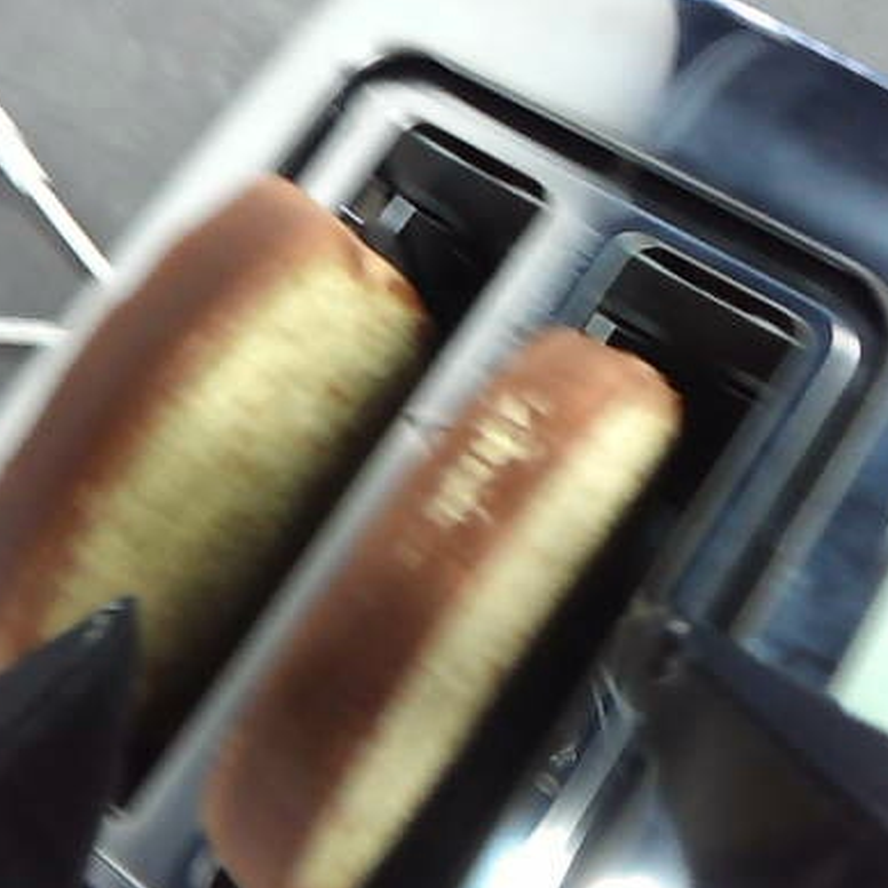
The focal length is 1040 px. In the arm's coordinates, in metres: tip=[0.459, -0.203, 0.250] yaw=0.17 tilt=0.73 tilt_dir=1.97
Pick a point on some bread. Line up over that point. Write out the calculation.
Bread: pixel (362, 710)
Spot straight below the gripper: (393, 638)
Offset right in the image ≈ -0.005 m
Offset up in the image ≈ -0.009 m
Image right, in the arm's axes = (cos(yaw), sin(yaw)) = (cos(0.17), sin(0.17)) = (0.986, 0.169)
Image up, in the arm's axes = (-sin(yaw), cos(yaw)) = (-0.169, 0.986)
Move = offset right · image right + offset up · image up = -0.005 · (0.986, 0.169) + (-0.009) · (-0.169, 0.986) = (-0.003, -0.010) m
Goal = tip + move = (0.459, -0.203) + (-0.003, -0.010) = (0.456, -0.213) m
Distance to move = √((-0.003)² + (-0.010)²) = 0.010 m
Lined up already (within 0.02 m)? 0.010 < 0.02, so yes
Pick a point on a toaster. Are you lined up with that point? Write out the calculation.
Toaster: pixel (577, 138)
Spot straight below the gripper: (393, 638)
Offset right in the image ≈ 0.030 m
Offset up in the image ≈ 0.103 m
Image right, in the arm's axes = (cos(yaw), sin(yaw)) = (cos(0.17), sin(0.17)) = (0.986, 0.169)
Image up, in the arm's axes = (-sin(yaw), cos(yaw)) = (-0.169, 0.986)
Move = offset right · image right + offset up · image up = 0.030 · (0.986, 0.169) + 0.103 · (-0.169, 0.986) = (0.012, 0.107) m
Goal = tip + move = (0.459, -0.203) + (0.012, 0.107) = (0.471, -0.096) m
Distance to move = √(0.012² + 0.107²) = 0.108 m
Lined up (within 0.02 m)? 0.108 ≥ 0.02, so no
